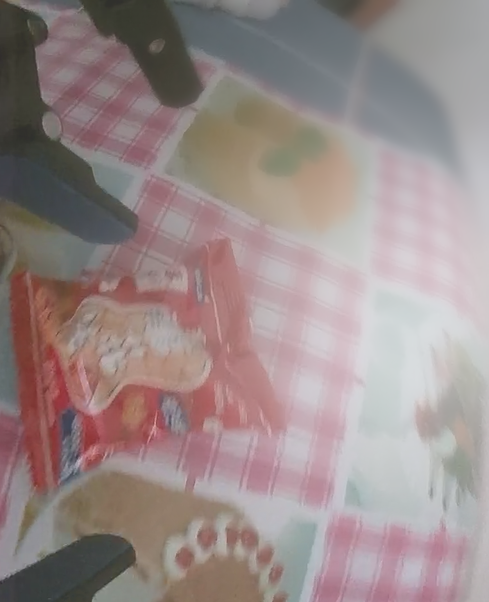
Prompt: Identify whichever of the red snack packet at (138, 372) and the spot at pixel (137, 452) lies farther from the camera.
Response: The spot at pixel (137, 452)

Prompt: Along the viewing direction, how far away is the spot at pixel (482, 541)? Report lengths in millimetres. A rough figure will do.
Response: 175 millimetres

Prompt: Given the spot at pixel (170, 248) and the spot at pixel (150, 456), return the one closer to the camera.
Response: The spot at pixel (150, 456)

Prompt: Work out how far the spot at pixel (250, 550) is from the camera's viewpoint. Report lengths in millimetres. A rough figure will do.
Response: 130 millimetres

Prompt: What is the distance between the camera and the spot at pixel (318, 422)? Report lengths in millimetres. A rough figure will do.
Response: 163 millimetres

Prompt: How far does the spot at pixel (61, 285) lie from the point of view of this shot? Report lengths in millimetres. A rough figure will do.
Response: 123 millimetres

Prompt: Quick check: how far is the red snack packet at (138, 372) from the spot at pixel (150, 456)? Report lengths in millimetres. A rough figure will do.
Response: 41 millimetres

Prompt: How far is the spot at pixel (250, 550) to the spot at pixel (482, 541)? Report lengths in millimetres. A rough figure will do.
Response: 158 millimetres

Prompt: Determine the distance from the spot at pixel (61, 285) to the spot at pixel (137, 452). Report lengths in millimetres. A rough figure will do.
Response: 65 millimetres

